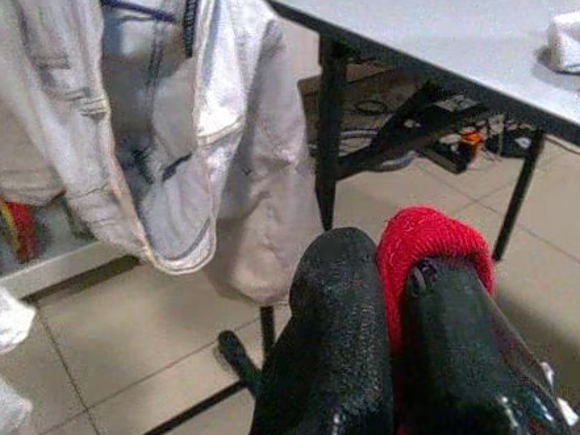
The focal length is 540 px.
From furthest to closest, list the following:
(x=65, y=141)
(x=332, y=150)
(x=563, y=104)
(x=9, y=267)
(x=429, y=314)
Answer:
1. (x=9, y=267)
2. (x=332, y=150)
3. (x=65, y=141)
4. (x=563, y=104)
5. (x=429, y=314)

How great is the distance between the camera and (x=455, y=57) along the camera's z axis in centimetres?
46.6

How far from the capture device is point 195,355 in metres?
1.109

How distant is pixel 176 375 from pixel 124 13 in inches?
29.87

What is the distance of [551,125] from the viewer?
1.246ft

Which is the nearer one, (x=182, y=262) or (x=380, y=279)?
(x=380, y=279)

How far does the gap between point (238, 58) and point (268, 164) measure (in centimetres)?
13.3

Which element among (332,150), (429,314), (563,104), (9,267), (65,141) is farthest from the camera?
(9,267)

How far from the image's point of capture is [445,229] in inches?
3.13

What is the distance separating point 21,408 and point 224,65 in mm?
321

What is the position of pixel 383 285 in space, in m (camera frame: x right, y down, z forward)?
(0.013, 0.010, 0.074)

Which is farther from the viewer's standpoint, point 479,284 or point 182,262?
point 182,262

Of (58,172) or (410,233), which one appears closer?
(410,233)

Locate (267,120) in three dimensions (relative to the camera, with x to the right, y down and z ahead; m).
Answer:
(-0.020, -0.093, 0.520)

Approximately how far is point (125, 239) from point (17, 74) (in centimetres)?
17.6

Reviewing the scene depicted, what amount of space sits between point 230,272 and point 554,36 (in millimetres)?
446

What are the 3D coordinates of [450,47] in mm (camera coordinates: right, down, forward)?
(149, -158, 484)

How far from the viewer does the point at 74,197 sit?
1.723 ft

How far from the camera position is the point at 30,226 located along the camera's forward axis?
1.168 metres

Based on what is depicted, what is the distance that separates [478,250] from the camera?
0.258ft

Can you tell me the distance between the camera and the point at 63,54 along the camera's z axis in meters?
0.477

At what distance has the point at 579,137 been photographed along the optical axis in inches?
14.36

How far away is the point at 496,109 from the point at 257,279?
35.9cm
